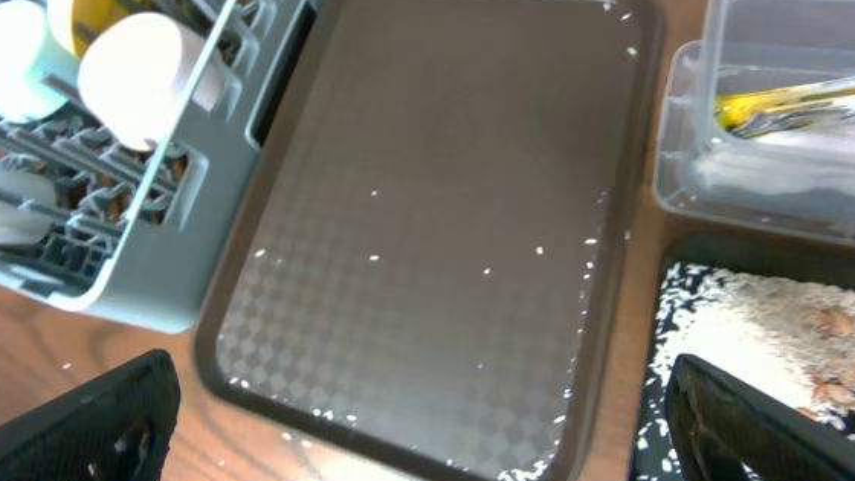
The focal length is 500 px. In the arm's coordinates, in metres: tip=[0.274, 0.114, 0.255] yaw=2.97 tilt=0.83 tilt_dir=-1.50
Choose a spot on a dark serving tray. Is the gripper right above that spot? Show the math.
Dark serving tray: pixel (411, 300)
Spot straight below the gripper: (515, 402)
Offset right in the picture ~ -0.071 m
Offset up in the picture ~ 0.072 m
Picture right, in the arm's axes = (cos(yaw), sin(yaw)) = (cos(2.97), sin(2.97)) = (-0.985, 0.171)
Picture up, in the arm's axes = (-sin(yaw), cos(yaw)) = (-0.171, -0.985)
Move = offset right * picture right + offset up * picture up = -0.071 * (-0.985, 0.171) + 0.072 * (-0.171, -0.985) = (0.058, -0.083) m
New position = tip + move = (0.274, 0.114) + (0.058, -0.083) = (0.332, 0.031) m
Distance to move = sqrt(0.058**2 + (-0.083)**2) = 0.101 m
Lined up (within 0.02 m)? 0.101 >= 0.02, so no
